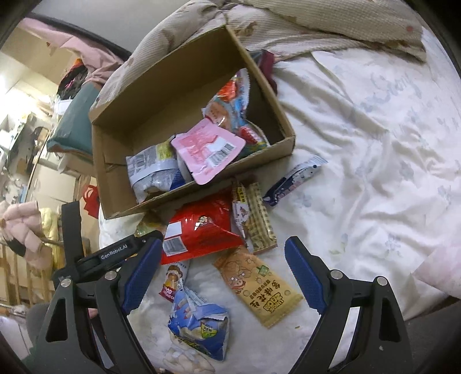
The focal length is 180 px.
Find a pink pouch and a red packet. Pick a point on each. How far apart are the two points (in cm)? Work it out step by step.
Pink pouch: pixel (207, 149), depth ≈ 18.7 cm
Red packet: pixel (201, 227), depth ≈ 18.2 cm
Gap across the image ≈ 8.4 cm
Depth gap = 18.7 - 18.2 = 0.5 cm
Straight-line distance = √(gap across the image² + depth gap²) = √(8.4² + 0.5²) = 8.4 cm
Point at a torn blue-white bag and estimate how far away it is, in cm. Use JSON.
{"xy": [199, 324], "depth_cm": 15.3}
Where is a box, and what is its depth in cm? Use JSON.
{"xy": [173, 66], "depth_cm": 20.6}
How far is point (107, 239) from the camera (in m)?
0.36
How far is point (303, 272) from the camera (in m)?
0.08
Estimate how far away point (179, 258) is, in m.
0.20
